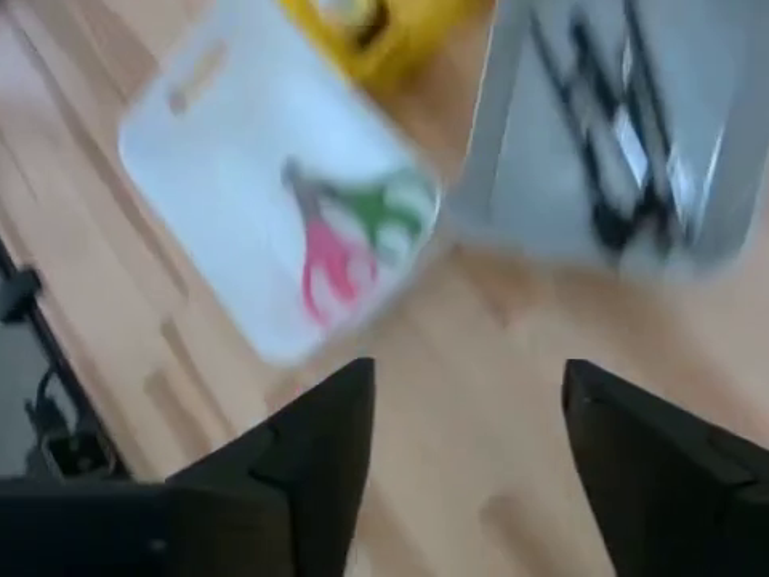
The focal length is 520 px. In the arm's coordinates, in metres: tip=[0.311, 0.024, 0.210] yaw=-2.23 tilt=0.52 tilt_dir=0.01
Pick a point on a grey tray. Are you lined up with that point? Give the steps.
Grey tray: pixel (721, 40)
Going straight down, the gripper lands at: (562, 338)
Offset right in the image ≈ 0.089 m
Offset up in the image ≈ 0.170 m
Image right, in the arm's axes = (cos(yaw), sin(yaw)) = (cos(-2.23), sin(-2.23)) = (-0.612, -0.790)
Image up, in the arm's axes = (-sin(yaw), cos(yaw)) = (0.790, -0.612)
Move = offset right * image right + offset up * image up = 0.089 * (-0.612, -0.790) + 0.170 * (0.790, -0.612) = (0.080, -0.174) m
New position = tip + move = (0.311, 0.024) + (0.080, -0.174) = (0.391, -0.150) m
Length of the move = sqrt(0.080^2 + (-0.174)^2) = 0.192 m
Lined up (within 0.02 m)? 0.192 >= 0.02, so no
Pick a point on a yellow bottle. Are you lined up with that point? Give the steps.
Yellow bottle: pixel (380, 37)
Going straight down, the gripper lands at: (562, 338)
Offset right in the image ≈ -0.100 m
Offset up in the image ≈ 0.180 m
Image right, in the arm's axes = (cos(yaw), sin(yaw)) = (cos(-2.23), sin(-2.23)) = (-0.612, -0.790)
Image up, in the arm's axes = (-sin(yaw), cos(yaw)) = (0.790, -0.612)
Move = offset right * image right + offset up * image up = -0.100 * (-0.612, -0.790) + 0.180 * (0.790, -0.612) = (0.203, -0.031) m
New position = tip + move = (0.311, 0.024) + (0.203, -0.031) = (0.514, -0.007) m
Length of the move = sqrt(0.203^2 + (-0.031)^2) = 0.205 m
Lined up (within 0.02 m)? 0.205 >= 0.02, so no
